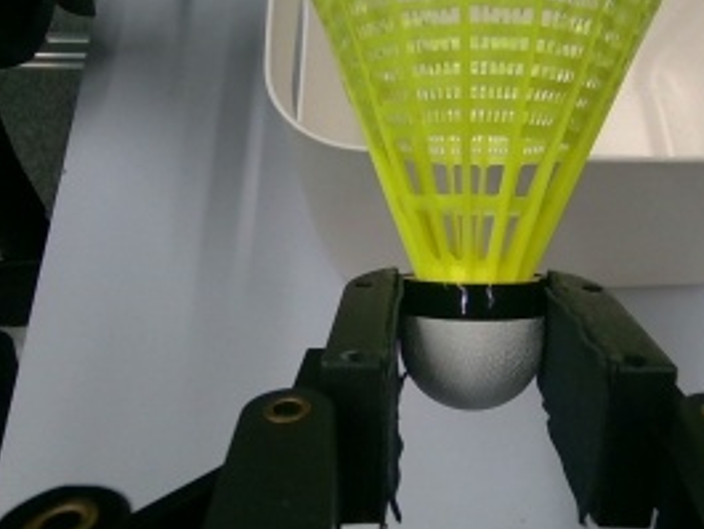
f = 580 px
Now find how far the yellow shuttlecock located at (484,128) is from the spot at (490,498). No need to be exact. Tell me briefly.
Best guess: 0.25 m.
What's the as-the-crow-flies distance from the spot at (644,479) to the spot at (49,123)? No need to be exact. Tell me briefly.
Roughly 1.33 m in a straight line.
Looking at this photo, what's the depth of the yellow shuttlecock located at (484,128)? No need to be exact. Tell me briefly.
0.08 m.
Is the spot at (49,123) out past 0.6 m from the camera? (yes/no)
yes
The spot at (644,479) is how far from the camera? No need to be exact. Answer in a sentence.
It's about 0.07 m away.
